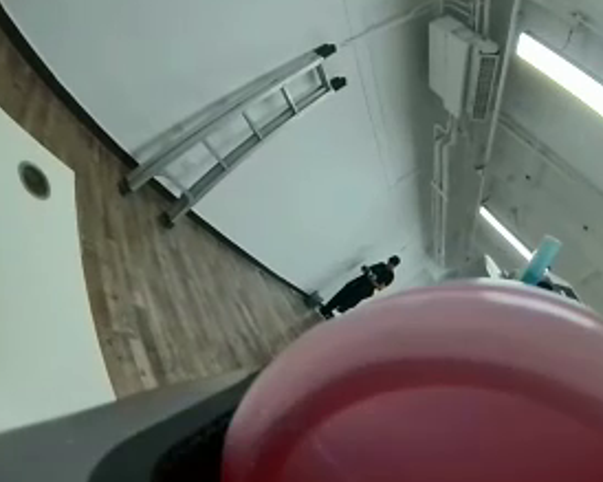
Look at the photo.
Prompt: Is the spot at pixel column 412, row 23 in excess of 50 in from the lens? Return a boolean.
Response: true

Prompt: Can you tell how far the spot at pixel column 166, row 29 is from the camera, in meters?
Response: 2.100 m

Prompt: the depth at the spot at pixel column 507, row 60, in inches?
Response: 78.6 in

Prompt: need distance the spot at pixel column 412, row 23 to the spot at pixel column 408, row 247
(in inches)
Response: 161.7 in

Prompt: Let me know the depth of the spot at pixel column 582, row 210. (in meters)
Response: 2.810 m

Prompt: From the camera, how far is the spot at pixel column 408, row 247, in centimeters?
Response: 594.7 cm

